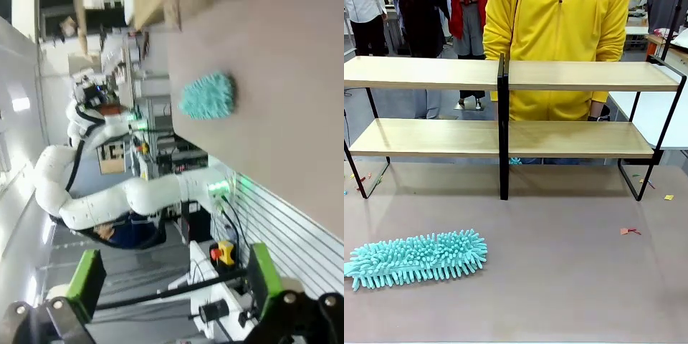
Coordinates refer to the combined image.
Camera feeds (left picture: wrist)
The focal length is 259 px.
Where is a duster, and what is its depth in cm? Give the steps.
Location: (207, 95)
Edge pixels: (207, 74), (207, 119)
Size in pixels = 119 - 74 = 45 px
Physical size ~ 12.2 cm
Depth = focal length * physical size / size in pixels = 259 * 12.2 / 45 = 70.2 cm
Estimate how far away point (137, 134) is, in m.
2.44
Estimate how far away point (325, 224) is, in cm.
37.0
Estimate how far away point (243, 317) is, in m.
0.77
